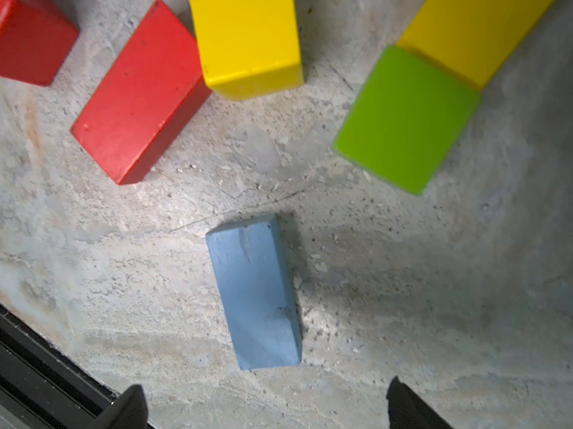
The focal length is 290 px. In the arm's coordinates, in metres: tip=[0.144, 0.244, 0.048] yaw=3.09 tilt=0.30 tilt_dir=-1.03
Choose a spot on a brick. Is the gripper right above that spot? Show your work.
Brick: at (152, 92)
Spot straight below the gripper: (273, 345)
Error right in the picture: about -0.047 m
Error up in the picture: about 0.096 m
Picture right, in the arm's axes = (cos(yaw), sin(yaw)) = (cos(3.09), sin(3.09)) = (-0.999, 0.052)
Picture up, in the arm's axes = (-sin(yaw), cos(yaw)) = (-0.052, -0.999)
Move = error right * picture right + error up * picture up = -0.047 * (-0.999, 0.052) + 0.096 * (-0.052, -0.999) = (0.042, -0.098) m
Target = tip + move = (0.144, 0.244) + (0.042, -0.098) = (0.186, 0.146) m
Distance to move = sqrt(0.042^2 + (-0.098)^2) = 0.107 m
Lined up (within 0.02 m)? 0.107 >= 0.02, so no
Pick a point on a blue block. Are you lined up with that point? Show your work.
Blue block: at (246, 243)
Spot straight below the gripper: (273, 345)
Error right in the picture: about -0.011 m
Error up in the picture: about 0.042 m
Picture right, in the arm's axes = (cos(yaw), sin(yaw)) = (cos(3.09), sin(3.09)) = (-0.999, 0.052)
Picture up, in the arm's axes = (-sin(yaw), cos(yaw)) = (-0.052, -0.999)
Move = error right * picture right + error up * picture up = -0.011 * (-0.999, 0.052) + 0.042 * (-0.052, -0.999) = (0.009, -0.043) m
Target = tip + move = (0.144, 0.244) + (0.009, -0.043) = (0.153, 0.201) m
Distance to move = sqrt(0.009^2 + (-0.043)^2) = 0.044 m
Lined up (within 0.02 m)? 0.044 >= 0.02, so no
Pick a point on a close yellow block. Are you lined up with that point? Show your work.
Close yellow block: at (243, 13)
Spot straight below the gripper: (273, 345)
Error right in the picture: about -0.008 m
Error up in the picture: about 0.112 m
Picture right, in the arm's axes = (cos(yaw), sin(yaw)) = (cos(3.09), sin(3.09)) = (-0.999, 0.052)
Picture up, in the arm's axes = (-sin(yaw), cos(yaw)) = (-0.052, -0.999)
Move = error right * picture right + error up * picture up = -0.008 * (-0.999, 0.052) + 0.112 * (-0.052, -0.999) = (0.002, -0.112) m
Target = tip + move = (0.144, 0.244) + (0.002, -0.112) = (0.146, 0.132) m
Distance to move = sqrt(0.002^2 + (-0.112)^2) = 0.112 m
Lined up (within 0.02 m)? 0.112 >= 0.02, so no
